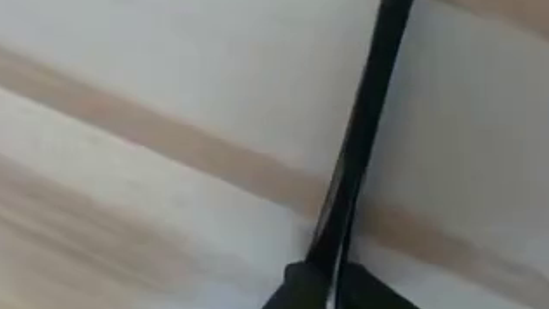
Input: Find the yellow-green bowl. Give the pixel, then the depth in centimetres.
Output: can't see any yellow-green bowl
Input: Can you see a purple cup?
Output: no
